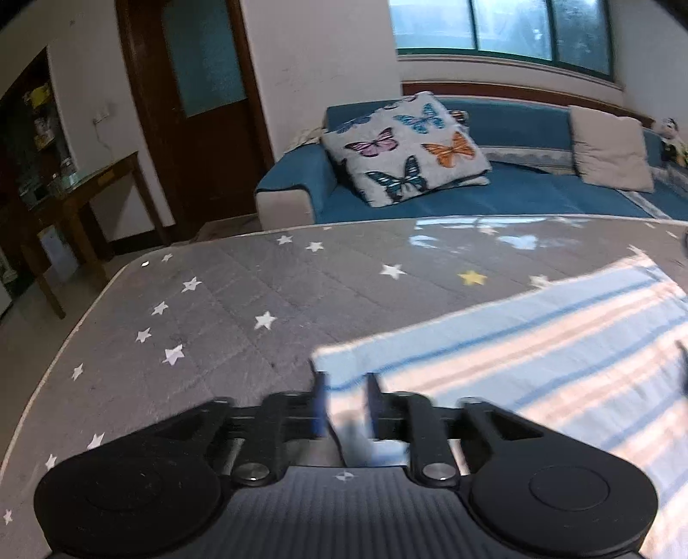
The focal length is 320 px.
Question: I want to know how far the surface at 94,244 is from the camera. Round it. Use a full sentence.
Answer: The distance from the camera to the surface at 94,244 is 211 cm.

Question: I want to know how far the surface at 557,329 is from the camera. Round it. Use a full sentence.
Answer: The distance from the camera to the surface at 557,329 is 24 cm.

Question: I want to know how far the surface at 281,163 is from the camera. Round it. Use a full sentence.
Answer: The distance from the camera to the surface at 281,163 is 122 cm.

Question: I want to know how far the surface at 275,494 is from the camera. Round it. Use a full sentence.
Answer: The distance from the camera to the surface at 275,494 is 5 cm.

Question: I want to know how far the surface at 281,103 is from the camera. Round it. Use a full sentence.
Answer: The distance from the camera to the surface at 281,103 is 157 cm.

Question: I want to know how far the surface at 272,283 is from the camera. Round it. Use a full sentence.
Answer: The distance from the camera to the surface at 272,283 is 35 cm.

